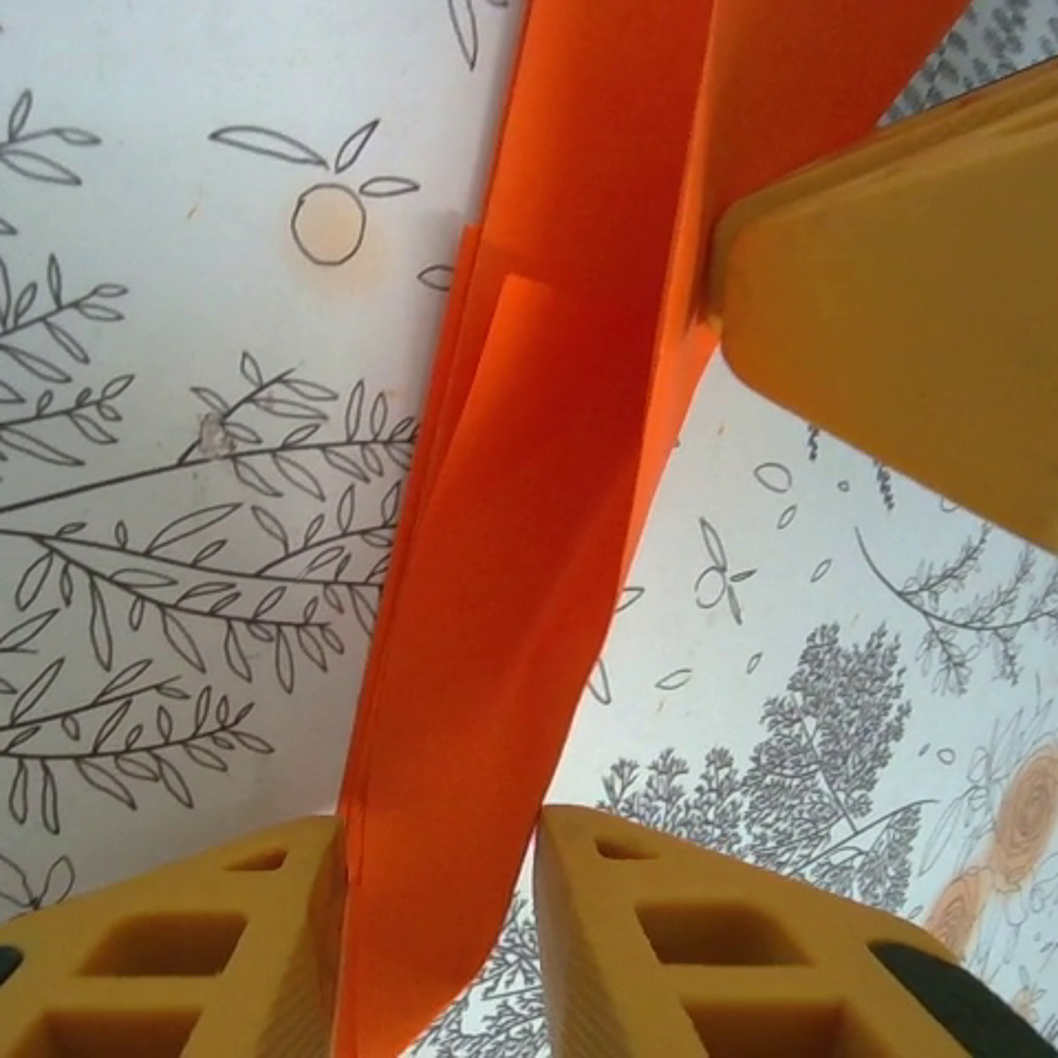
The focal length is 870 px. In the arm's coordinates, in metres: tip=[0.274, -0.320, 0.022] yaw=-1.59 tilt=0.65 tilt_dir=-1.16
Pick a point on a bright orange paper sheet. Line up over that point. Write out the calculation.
Bright orange paper sheet: pixel (655, 111)
Where the gripper would land: (396, 818)
Offset right in the picture ≈ 0.031 m
Offset up in the picture ≈ 0.079 m
Picture right, in the arm's axes = (cos(yaw), sin(yaw)) = (cos(-1.59), sin(-1.59)) = (-0.019, -1.000)
Picture up, in the arm's axes = (-sin(yaw), cos(yaw)) = (1.000, -0.019)
Move = offset right * picture right + offset up * picture up = 0.031 * (-0.019, -1.000) + 0.079 * (1.000, -0.019) = (0.078, -0.033) m
New position = tip + move = (0.274, -0.320) + (0.078, -0.033) = (0.352, -0.353) m
Length of the move = sqrt(0.078^2 + (-0.033)^2) = 0.085 m
Lined up before the move (within 0.02 m)? 0.085 >= 0.02, so no
